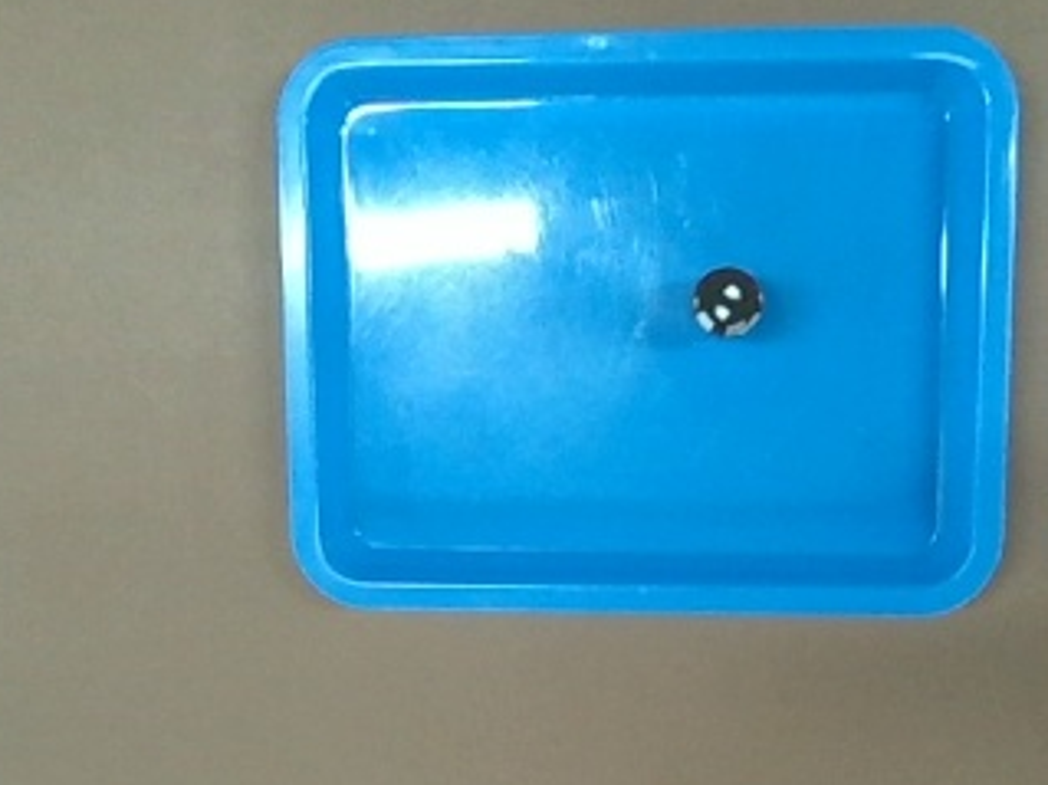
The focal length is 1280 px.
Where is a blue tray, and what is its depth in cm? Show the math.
Location: (527, 431)
Endpoints: (287, 320), (1010, 320)
Span in the image = 1010 - 287 = 723 px
Real span ≈ 33.3 cm
Distance from the camera = focal length · real span / span in the image = 1280 · 33.3 / 723 = 59.0 cm
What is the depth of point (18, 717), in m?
0.660
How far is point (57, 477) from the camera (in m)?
0.640
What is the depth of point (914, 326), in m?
0.605
